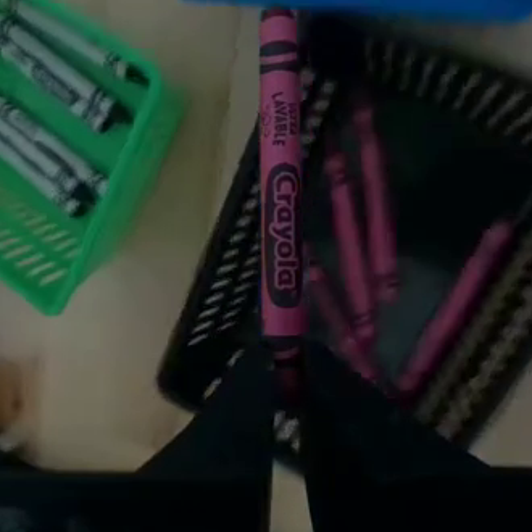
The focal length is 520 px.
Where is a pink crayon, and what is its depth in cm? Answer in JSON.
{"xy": [373, 168], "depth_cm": 21.2}
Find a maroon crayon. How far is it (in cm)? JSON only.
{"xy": [284, 315], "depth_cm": 9.9}
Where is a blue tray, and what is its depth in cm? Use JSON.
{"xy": [477, 8], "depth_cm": 14.2}
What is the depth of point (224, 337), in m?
0.234
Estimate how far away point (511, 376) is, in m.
0.170
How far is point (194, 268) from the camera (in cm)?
25.6
